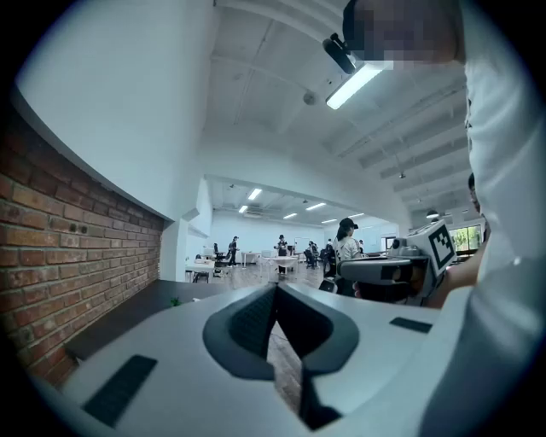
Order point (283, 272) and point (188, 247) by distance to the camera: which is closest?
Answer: point (188, 247)
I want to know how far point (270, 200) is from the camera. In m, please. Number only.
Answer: 4.96
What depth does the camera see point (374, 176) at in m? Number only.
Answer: 3.72
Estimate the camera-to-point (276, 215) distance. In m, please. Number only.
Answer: 5.46
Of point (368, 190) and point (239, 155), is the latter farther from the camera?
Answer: No
